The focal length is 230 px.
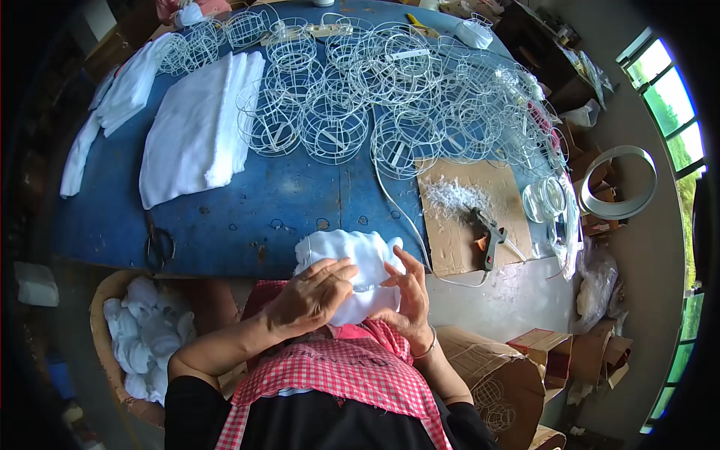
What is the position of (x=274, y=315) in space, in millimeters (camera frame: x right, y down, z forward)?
(-102, 107, 258)

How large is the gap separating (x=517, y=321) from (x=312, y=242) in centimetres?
142.8

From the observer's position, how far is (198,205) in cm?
42.5

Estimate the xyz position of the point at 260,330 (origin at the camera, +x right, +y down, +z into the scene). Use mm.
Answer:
(-123, 129, 254)

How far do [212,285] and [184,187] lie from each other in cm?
47.4

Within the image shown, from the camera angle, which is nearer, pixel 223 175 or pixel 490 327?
pixel 223 175

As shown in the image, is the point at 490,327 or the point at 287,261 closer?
the point at 287,261

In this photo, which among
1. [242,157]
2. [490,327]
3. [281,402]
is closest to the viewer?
[281,402]

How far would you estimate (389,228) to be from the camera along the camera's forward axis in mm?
461

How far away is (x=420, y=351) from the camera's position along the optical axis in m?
0.31

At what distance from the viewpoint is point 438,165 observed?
50.2 centimetres

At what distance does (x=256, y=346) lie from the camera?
251mm

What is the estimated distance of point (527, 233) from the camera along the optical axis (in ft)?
1.61

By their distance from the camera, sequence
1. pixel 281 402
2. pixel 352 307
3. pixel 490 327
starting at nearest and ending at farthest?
1. pixel 281 402
2. pixel 352 307
3. pixel 490 327

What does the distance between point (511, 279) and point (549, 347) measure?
502mm

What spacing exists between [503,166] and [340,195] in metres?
0.46

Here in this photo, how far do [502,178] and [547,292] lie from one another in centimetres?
122.1

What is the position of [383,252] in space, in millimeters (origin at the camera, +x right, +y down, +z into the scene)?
(40, 37, 359)

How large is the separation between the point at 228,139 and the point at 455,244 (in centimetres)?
53.2

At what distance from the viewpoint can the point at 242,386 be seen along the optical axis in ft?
0.66

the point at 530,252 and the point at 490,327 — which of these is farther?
the point at 490,327

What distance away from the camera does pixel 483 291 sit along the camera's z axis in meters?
1.14

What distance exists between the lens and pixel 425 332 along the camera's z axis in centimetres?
30.7
